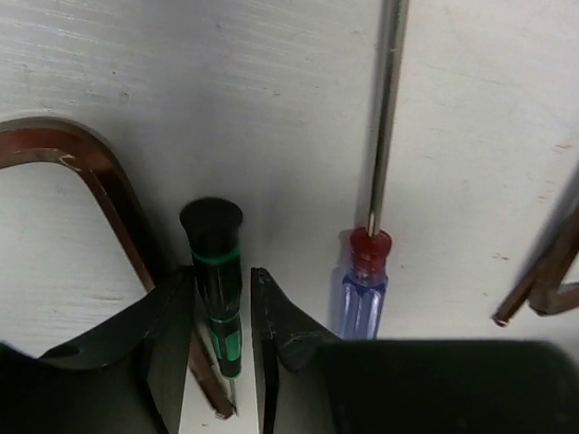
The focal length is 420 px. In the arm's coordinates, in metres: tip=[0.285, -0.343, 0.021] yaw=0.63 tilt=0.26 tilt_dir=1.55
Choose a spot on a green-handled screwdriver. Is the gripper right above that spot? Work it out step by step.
Green-handled screwdriver: at (210, 219)
Spot straight below the gripper: (221, 276)
Offset right in the image ~ -0.003 m
Offset up in the image ~ 0.028 m
Image right, in the arm's axes = (cos(yaw), sin(yaw)) = (cos(0.63), sin(0.63)) = (0.808, 0.589)
Image up, in the arm's axes = (-sin(yaw), cos(yaw)) = (-0.589, 0.808)
Move = offset right * image right + offset up * image up = -0.003 * (0.808, 0.589) + 0.028 * (-0.589, 0.808) = (-0.019, 0.021) m
Goal = tip + move = (0.285, -0.343) + (-0.019, 0.021) = (0.266, -0.322) m
Length of the move = sqrt((-0.019)**2 + 0.021**2) = 0.028 m
Lined up (within 0.02 m)? 0.028 >= 0.02, so no
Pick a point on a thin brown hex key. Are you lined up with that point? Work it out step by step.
Thin brown hex key: at (13, 143)
Spot straight below the gripper: (221, 276)
Offset right in the image ~ -0.054 m
Offset up in the image ~ 0.055 m
Image right, in the arm's axes = (cos(yaw), sin(yaw)) = (cos(0.63), sin(0.63)) = (0.808, 0.589)
Image up, in the arm's axes = (-sin(yaw), cos(yaw)) = (-0.589, 0.808)
Move = offset right * image right + offset up * image up = -0.054 * (0.808, 0.589) + 0.055 * (-0.589, 0.808) = (-0.076, 0.013) m
Goal = tip + move = (0.285, -0.343) + (-0.076, 0.013) = (0.209, -0.330) m
Length of the move = sqrt((-0.076)**2 + 0.013**2) = 0.077 m
Lined up (within 0.02 m)? 0.077 >= 0.02, so no
